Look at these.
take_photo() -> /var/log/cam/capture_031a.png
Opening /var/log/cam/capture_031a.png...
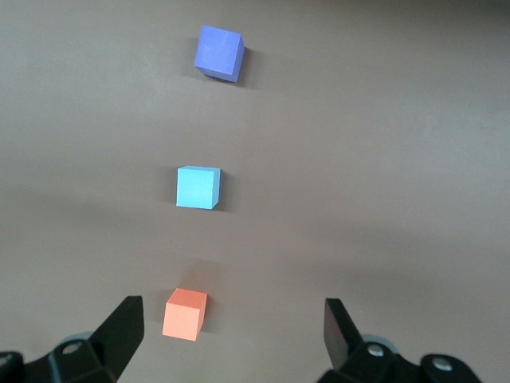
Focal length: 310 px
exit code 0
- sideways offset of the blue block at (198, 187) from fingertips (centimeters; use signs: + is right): -8
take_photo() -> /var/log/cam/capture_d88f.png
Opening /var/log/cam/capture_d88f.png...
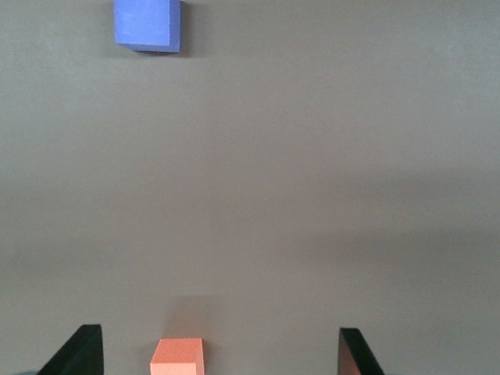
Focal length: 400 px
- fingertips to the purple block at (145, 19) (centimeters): 37
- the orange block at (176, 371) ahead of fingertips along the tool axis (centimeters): 33
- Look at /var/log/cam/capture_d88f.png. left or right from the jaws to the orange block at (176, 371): left
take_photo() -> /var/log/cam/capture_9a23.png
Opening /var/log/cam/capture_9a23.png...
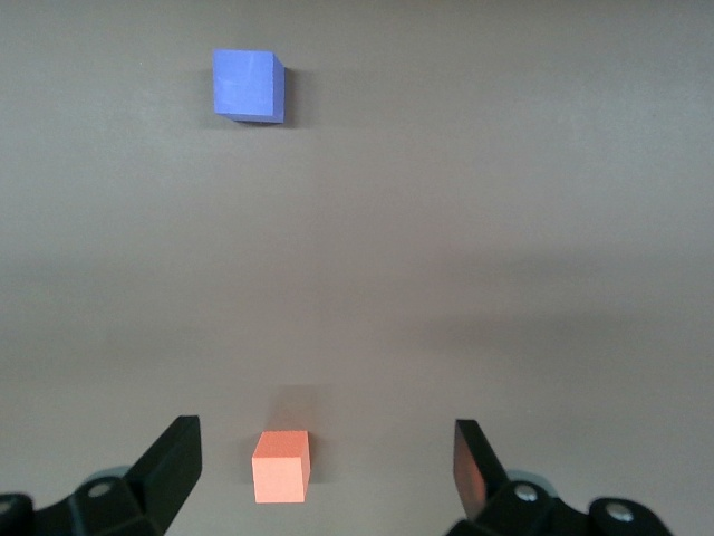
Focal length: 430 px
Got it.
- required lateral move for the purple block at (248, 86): left
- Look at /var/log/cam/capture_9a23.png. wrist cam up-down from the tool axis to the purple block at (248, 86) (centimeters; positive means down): -21
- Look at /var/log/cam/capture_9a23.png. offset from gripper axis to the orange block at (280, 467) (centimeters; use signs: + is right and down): -8, 22
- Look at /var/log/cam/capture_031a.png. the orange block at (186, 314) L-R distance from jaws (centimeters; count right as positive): -11
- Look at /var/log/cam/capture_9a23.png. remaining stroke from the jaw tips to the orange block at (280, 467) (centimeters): 33
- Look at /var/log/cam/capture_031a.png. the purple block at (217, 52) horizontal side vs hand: left
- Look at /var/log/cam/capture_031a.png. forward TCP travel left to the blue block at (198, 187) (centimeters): 33
